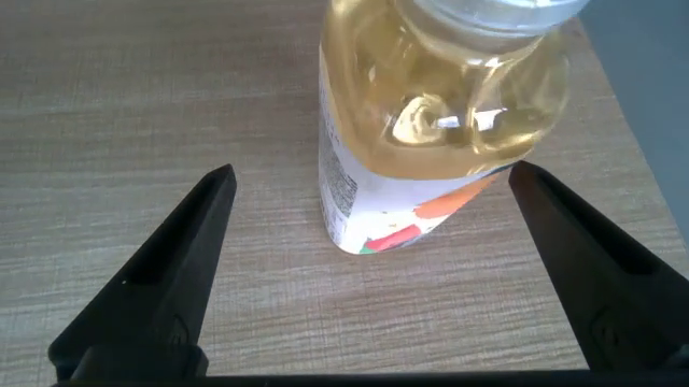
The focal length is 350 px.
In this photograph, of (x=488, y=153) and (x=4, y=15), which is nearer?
(x=488, y=153)

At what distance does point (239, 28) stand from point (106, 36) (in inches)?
3.57

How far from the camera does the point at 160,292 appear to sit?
70 millimetres

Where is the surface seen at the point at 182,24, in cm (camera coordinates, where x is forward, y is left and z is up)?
(24.8, 11.5, 11.9)

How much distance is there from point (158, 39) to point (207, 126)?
80 mm

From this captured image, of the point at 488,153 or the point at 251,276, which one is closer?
the point at 488,153

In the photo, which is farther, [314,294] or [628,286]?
[314,294]

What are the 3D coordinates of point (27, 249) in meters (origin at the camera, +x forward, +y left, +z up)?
(0.184, 0.169, -0.032)

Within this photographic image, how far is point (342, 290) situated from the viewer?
7.53 inches

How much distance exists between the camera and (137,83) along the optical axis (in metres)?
0.227

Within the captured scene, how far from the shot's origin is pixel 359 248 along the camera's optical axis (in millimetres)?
175

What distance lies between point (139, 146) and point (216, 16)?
0.370 feet

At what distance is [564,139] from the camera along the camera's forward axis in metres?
0.244

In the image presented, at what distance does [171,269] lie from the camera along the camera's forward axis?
0.248 ft

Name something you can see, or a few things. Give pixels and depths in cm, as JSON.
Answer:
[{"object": "wooden counter", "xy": [128, 97], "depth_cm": 22.3}]

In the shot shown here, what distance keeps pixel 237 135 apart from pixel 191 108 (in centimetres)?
3.7

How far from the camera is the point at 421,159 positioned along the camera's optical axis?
0.078 m

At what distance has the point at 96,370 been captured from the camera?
56 mm
